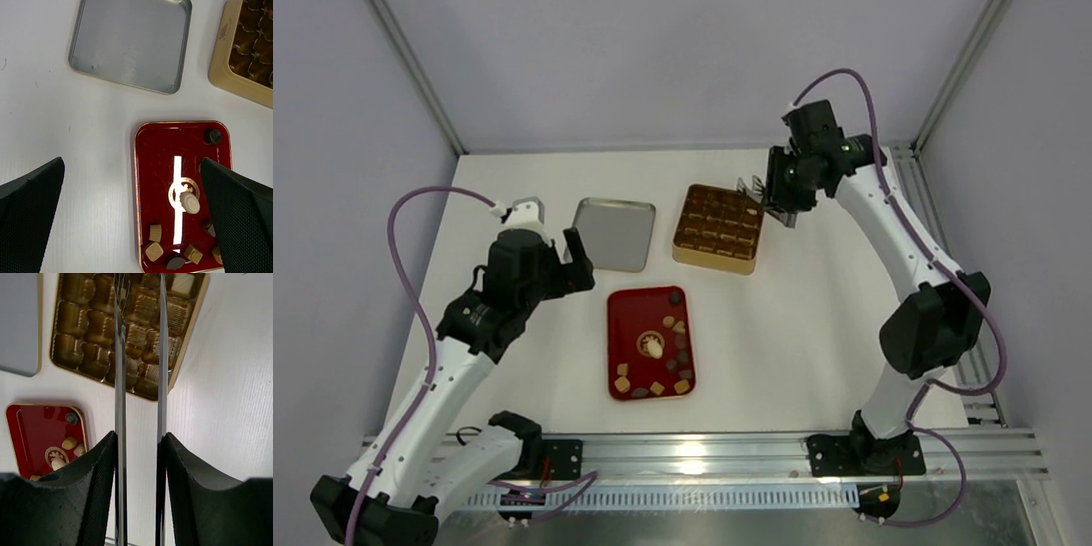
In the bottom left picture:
the chocolate at 183,284 left-right offset from the gripper axis	5.0 cm to the right
the chocolate at 183,284 forward separation from the gripper tips along the tool axis	21.5 cm
